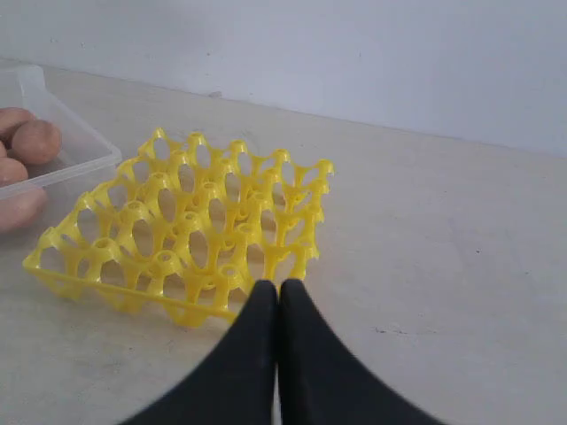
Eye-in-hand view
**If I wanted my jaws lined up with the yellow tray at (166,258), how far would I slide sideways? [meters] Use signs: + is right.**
-0.084

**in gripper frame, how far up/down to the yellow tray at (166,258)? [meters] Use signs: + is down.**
0.087

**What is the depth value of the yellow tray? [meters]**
0.327

